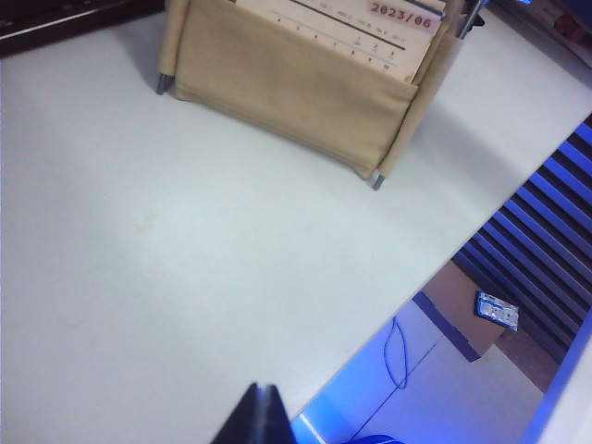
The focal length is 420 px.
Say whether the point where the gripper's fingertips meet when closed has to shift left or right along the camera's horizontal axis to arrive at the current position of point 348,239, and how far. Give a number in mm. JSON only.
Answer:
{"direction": "right", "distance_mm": 42}

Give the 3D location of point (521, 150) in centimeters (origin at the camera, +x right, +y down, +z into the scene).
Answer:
(21.4, -7.2, 41.7)

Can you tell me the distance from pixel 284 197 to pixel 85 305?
5.80 inches

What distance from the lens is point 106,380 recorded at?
219 mm

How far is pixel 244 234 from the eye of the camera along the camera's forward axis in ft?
0.94

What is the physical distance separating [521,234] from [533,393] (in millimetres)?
531

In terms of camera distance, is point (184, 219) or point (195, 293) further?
point (184, 219)

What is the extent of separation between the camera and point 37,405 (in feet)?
0.68

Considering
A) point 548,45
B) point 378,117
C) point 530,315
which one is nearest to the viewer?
point 378,117

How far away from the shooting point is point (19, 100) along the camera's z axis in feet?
0.98

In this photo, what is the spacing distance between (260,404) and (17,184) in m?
0.25

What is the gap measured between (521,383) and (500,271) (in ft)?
1.20

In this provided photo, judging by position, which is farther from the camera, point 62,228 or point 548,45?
point 548,45

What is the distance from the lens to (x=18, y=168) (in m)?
0.27

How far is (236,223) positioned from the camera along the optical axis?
29.0 cm

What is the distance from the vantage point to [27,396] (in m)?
0.21

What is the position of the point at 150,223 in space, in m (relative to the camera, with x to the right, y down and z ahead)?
(-0.100, 0.000, 0.273)

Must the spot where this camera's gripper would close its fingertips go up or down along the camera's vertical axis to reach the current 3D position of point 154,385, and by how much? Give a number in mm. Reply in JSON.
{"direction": "down", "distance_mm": 48}

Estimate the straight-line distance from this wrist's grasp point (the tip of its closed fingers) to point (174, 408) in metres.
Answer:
0.15

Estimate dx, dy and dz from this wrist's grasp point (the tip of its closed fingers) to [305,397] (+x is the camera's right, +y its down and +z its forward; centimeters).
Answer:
(1.0, 6.1, 14.5)

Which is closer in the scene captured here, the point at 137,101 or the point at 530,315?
the point at 137,101

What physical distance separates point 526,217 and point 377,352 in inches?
21.11

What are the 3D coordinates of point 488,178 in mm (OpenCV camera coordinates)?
(168, -41, 383)

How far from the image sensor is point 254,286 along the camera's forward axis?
26.9 centimetres

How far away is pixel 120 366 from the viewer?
0.737ft

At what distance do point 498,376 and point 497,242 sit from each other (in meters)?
0.42

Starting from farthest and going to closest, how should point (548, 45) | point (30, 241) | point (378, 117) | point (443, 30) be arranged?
1. point (548, 45)
2. point (378, 117)
3. point (443, 30)
4. point (30, 241)
